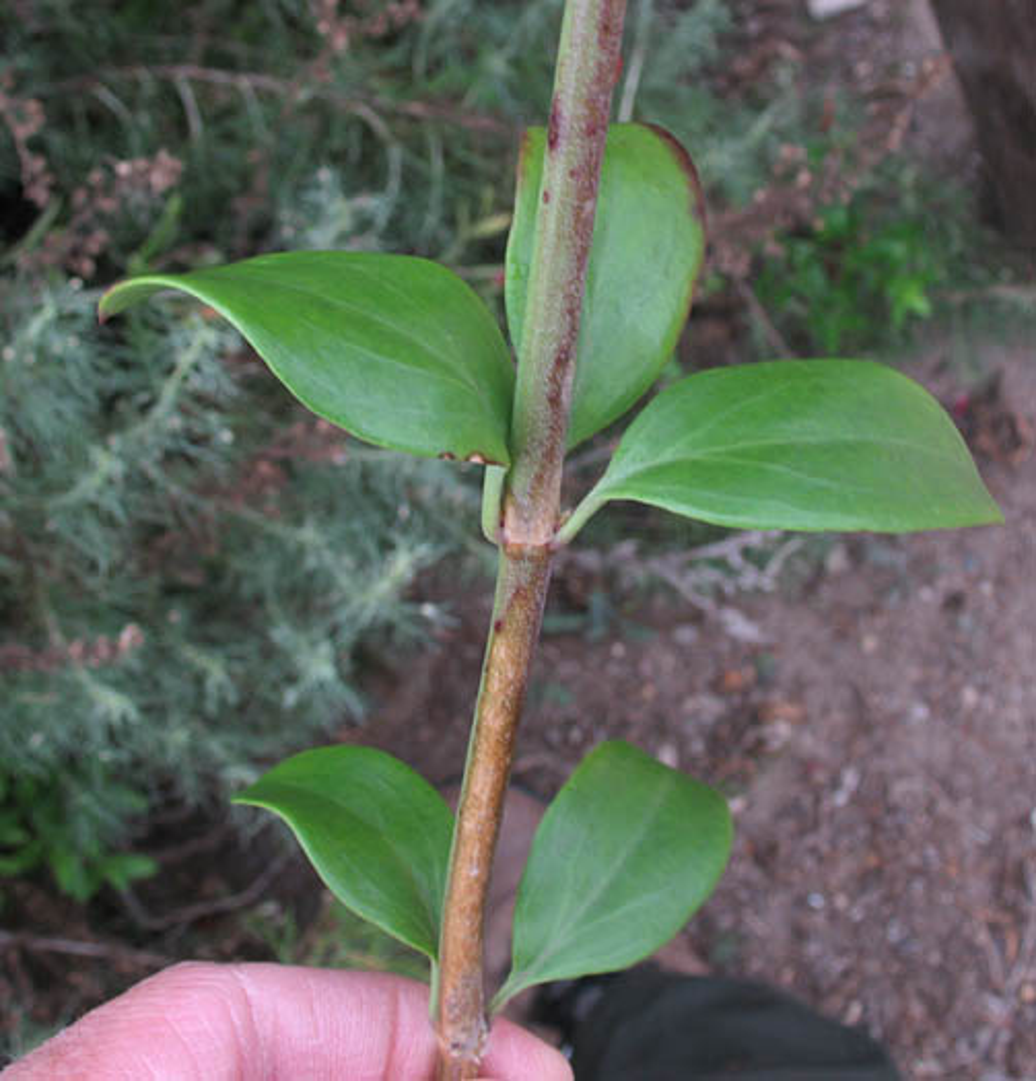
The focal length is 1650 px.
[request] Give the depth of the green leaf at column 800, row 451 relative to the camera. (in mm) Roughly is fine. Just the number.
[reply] 213
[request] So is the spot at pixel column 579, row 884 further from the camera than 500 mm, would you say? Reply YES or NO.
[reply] NO
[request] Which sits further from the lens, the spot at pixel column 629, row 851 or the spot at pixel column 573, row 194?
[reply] spot at pixel column 629, row 851
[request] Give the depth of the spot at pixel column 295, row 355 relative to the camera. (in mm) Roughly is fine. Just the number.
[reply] 203
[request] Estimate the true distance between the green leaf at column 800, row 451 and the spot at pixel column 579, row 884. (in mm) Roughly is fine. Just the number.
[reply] 101
